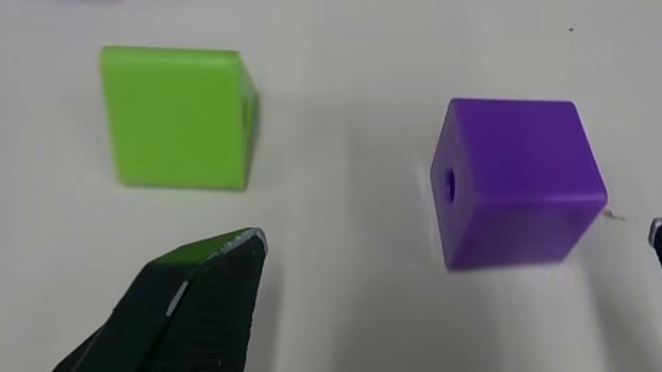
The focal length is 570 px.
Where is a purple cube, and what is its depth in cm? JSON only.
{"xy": [513, 183], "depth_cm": 11.5}
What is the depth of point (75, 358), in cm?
6.4
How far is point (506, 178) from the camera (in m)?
0.115
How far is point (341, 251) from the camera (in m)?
0.137
